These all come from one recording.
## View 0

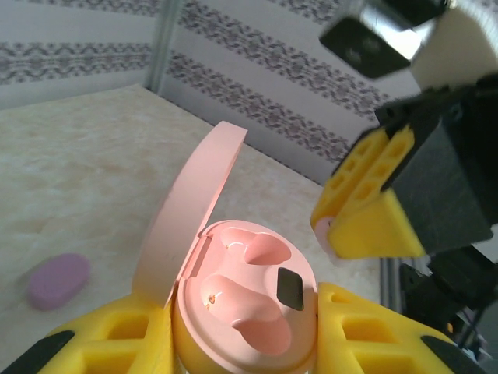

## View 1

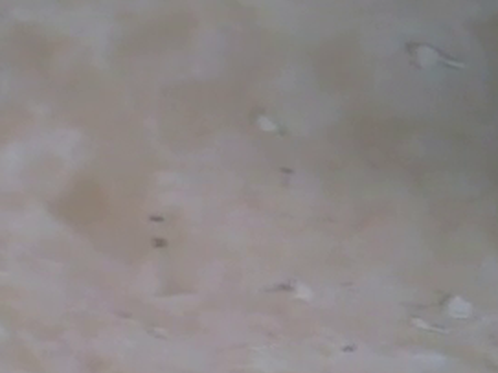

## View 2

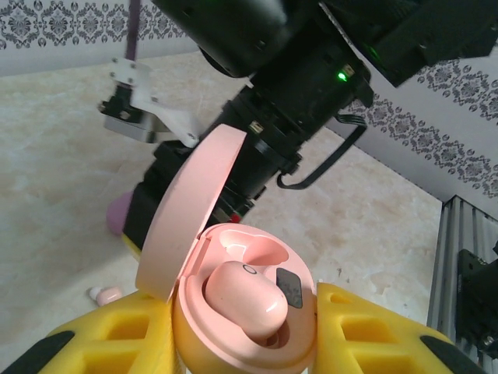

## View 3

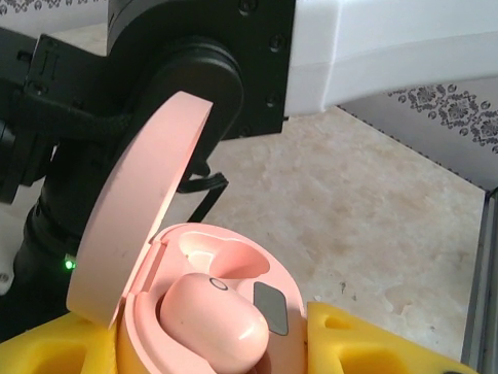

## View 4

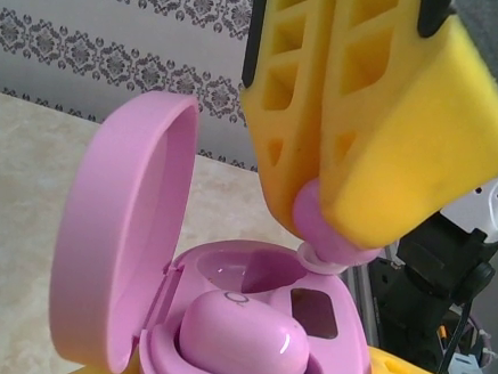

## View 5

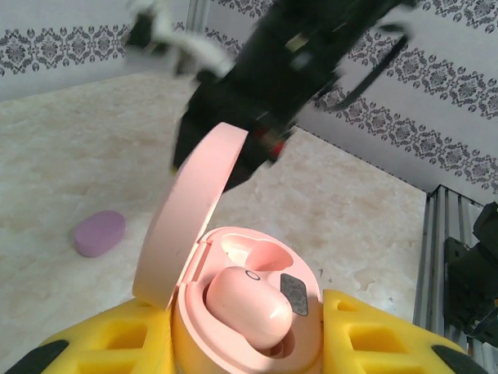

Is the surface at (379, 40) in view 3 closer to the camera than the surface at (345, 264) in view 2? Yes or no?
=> yes
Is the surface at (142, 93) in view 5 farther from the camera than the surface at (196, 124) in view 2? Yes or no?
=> yes
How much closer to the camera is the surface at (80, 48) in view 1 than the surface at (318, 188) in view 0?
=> 44.6 cm
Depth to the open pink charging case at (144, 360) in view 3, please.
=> about 6.8 cm
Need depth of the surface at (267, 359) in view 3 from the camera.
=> about 7.7 cm
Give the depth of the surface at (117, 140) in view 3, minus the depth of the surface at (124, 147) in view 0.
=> -42.3 cm
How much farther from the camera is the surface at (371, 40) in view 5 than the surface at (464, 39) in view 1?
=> 47.4 cm
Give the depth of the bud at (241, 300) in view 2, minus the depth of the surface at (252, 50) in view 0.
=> -67.5 cm
